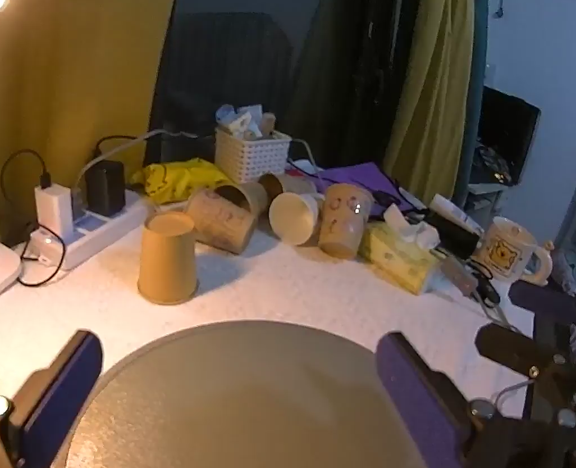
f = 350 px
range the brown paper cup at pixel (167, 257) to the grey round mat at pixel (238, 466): 20 centimetres
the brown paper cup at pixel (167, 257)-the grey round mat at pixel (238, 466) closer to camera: The grey round mat
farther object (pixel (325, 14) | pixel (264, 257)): Pixel (325, 14)
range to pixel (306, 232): 47 centimetres
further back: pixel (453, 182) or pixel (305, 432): Pixel (453, 182)
